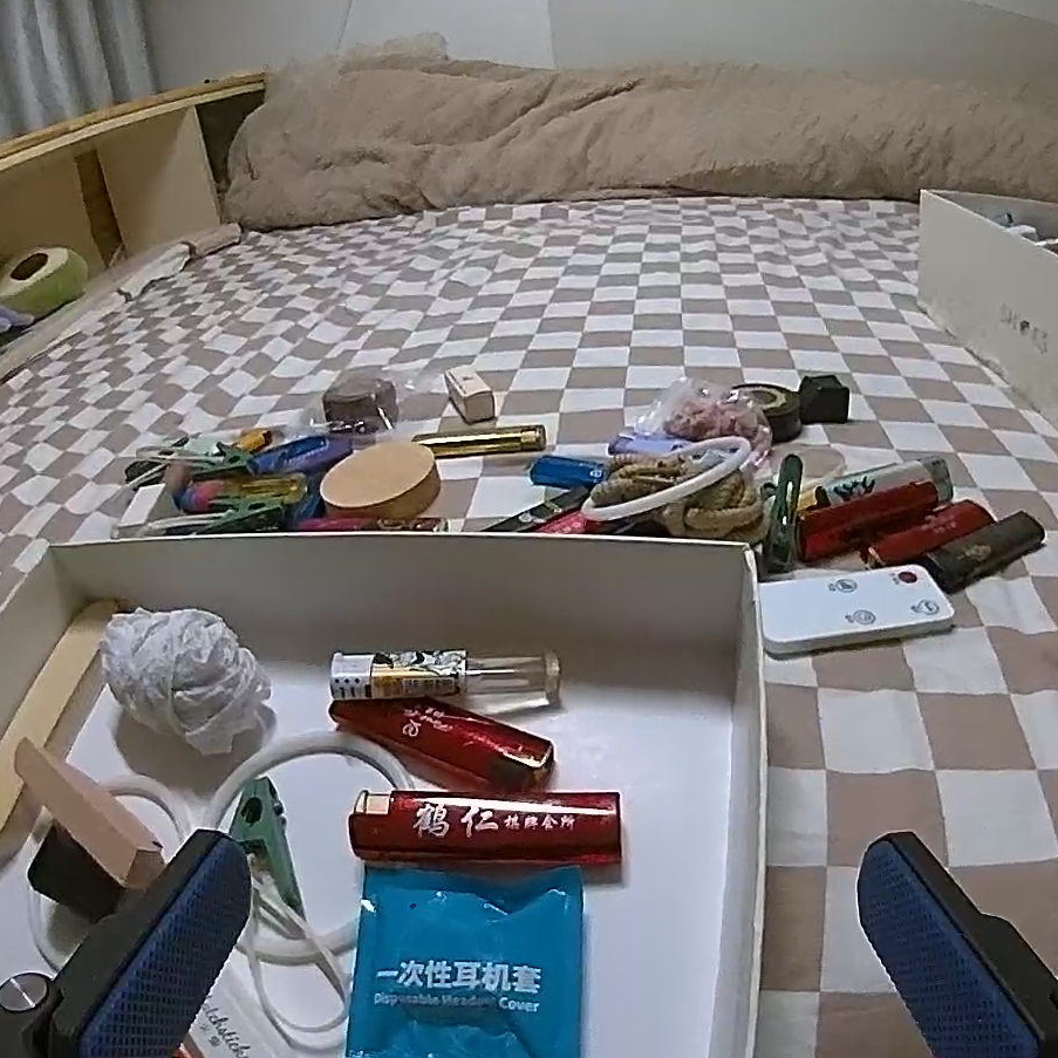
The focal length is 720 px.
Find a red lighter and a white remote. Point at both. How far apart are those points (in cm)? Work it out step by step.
Red lighter: at (390, 826), depth ~ 20.4 cm
White remote: at (807, 614), depth ~ 27.7 cm
Gap in the image plane ~ 16.2 cm
Depth gap = 27.7 - 20.4 = 7.3 cm
Straight-line distance = sqrt(gap in the image plane**2 + depth gap**2) = sqrt(16.2**2 + 7.3**2) = 17.8 cm
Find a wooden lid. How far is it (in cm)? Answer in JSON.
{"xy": [390, 477], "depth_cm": 38.4}
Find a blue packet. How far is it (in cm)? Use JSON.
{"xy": [469, 969], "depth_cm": 17.4}
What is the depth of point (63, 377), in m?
0.647
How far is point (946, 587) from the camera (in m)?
0.285
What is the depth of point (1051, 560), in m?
0.293
